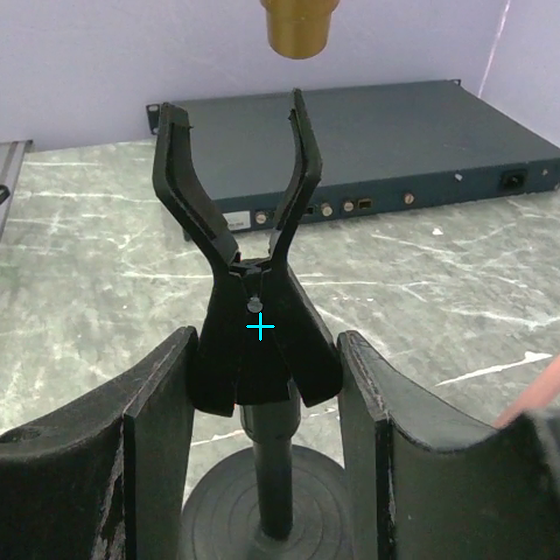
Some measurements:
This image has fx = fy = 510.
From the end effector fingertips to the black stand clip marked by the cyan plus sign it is 2.7 centimetres.
